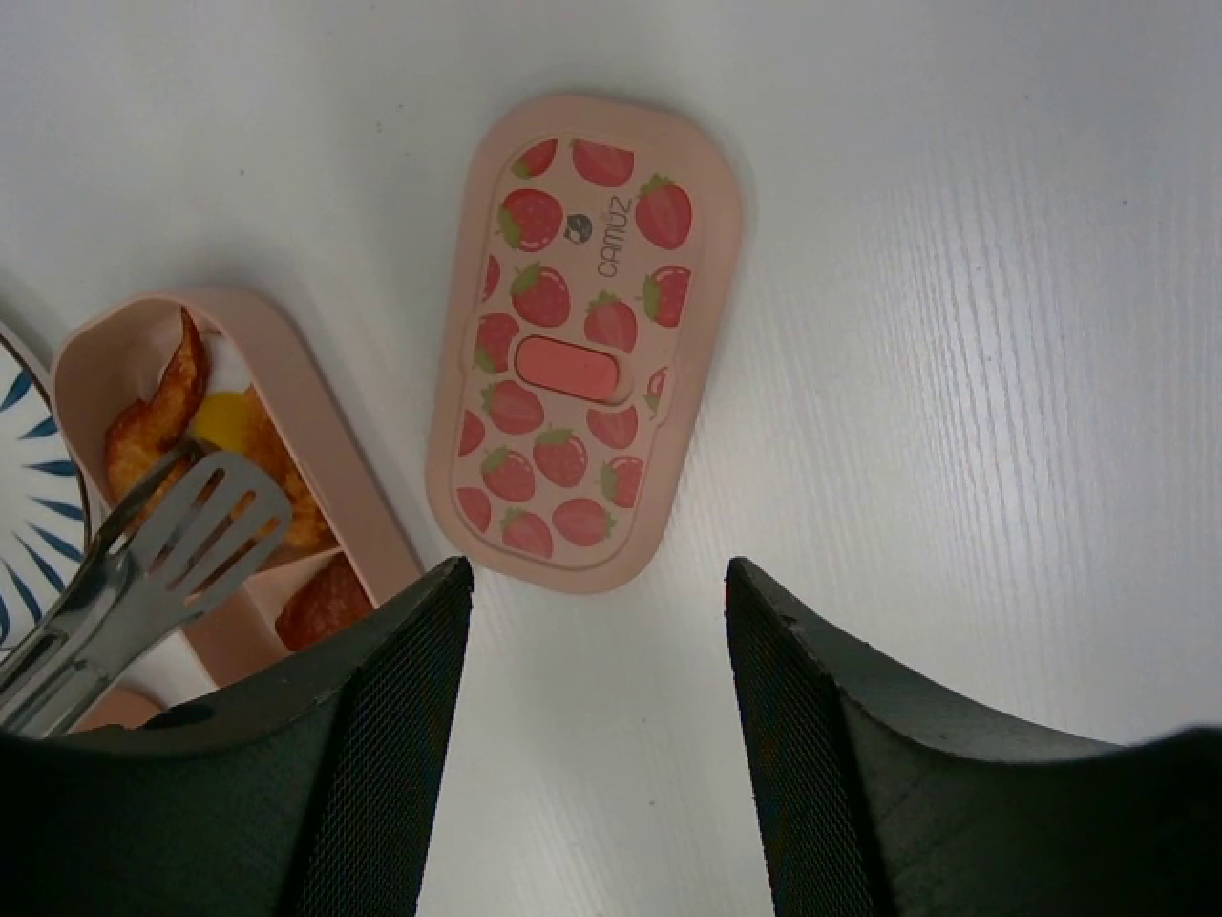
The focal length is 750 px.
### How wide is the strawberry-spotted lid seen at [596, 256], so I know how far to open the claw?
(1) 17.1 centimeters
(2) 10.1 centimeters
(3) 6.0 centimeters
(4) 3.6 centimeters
2

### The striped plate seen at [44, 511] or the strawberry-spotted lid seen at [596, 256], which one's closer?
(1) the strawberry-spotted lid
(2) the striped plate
1

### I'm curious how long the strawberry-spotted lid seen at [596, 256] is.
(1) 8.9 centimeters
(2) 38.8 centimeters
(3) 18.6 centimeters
3

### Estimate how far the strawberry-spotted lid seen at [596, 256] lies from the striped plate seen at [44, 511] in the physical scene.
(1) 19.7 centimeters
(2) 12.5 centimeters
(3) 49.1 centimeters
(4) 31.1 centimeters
4

